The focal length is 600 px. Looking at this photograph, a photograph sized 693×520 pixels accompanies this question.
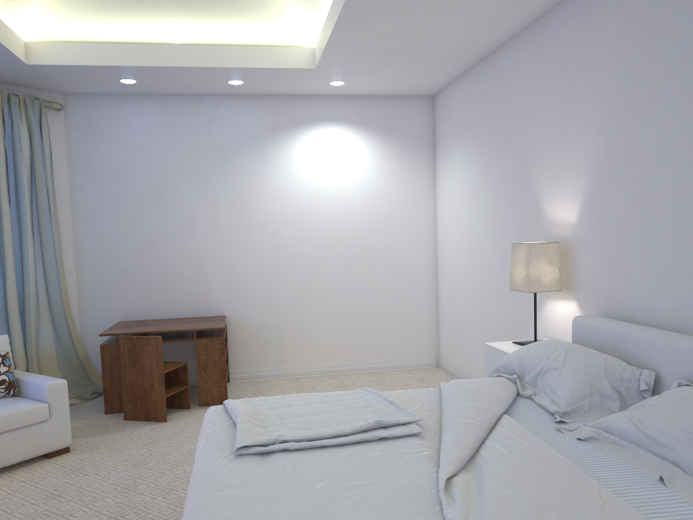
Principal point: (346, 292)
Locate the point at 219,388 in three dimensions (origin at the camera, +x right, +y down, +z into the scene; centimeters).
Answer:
(-97, 73, 458)

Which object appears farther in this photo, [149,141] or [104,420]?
[149,141]

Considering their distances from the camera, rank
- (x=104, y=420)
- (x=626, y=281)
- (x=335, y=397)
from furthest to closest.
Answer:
(x=104, y=420)
(x=626, y=281)
(x=335, y=397)

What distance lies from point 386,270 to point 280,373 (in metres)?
1.34

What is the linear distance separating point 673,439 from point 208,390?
3.44 m

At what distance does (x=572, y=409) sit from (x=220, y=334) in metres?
3.00

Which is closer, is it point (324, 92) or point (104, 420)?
point (104, 420)

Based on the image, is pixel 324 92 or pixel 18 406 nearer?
pixel 18 406

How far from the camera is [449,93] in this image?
5070 mm

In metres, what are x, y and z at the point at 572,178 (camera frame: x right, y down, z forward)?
(1.23, -0.62, 3.27)

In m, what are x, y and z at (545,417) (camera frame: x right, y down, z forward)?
(0.80, 0.50, 2.40)

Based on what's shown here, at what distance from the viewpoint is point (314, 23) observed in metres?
4.34

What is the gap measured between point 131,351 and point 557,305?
2.86 metres

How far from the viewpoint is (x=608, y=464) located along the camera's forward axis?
1.90m

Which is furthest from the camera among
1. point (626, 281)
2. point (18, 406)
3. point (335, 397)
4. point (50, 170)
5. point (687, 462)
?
point (50, 170)

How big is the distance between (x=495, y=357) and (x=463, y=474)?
1687 millimetres

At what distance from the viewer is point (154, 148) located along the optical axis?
508cm

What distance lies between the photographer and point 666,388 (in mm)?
2367

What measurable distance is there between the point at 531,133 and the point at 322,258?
90.0 inches

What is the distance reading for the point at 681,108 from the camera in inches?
96.4

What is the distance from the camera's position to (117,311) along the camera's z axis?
5139mm

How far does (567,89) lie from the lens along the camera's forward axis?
327 centimetres

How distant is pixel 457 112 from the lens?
489 centimetres
